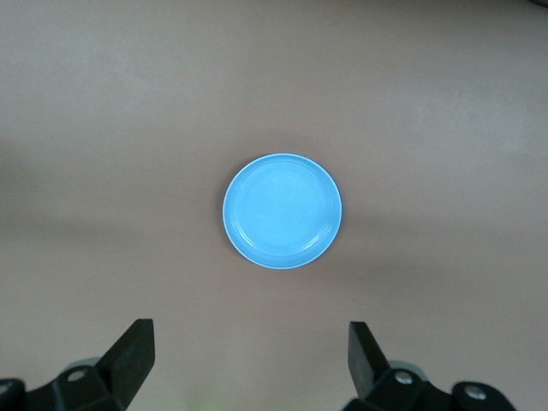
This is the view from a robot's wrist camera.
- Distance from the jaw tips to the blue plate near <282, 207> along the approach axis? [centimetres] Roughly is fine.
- Roughly 40 centimetres ahead of the tips.
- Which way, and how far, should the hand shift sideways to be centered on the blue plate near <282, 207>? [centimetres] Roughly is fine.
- For the blue plate near <282, 207>: 3 centimetres right.
